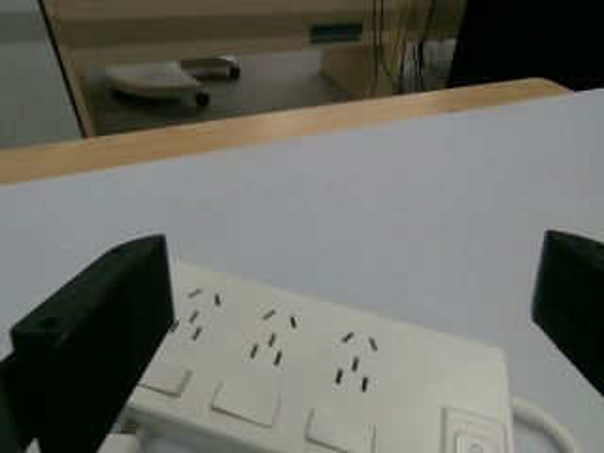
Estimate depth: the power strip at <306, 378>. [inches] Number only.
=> 7.7
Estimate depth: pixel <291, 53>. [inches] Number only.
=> 89.7
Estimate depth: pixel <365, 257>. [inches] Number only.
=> 11.6
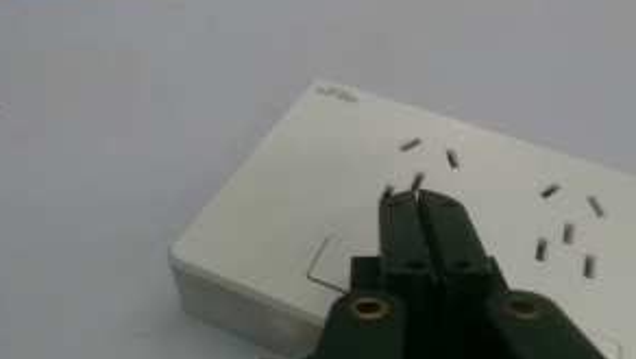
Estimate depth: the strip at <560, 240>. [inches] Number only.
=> 4.7
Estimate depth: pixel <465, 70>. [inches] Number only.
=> 8.7
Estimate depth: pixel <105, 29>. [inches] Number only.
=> 9.3
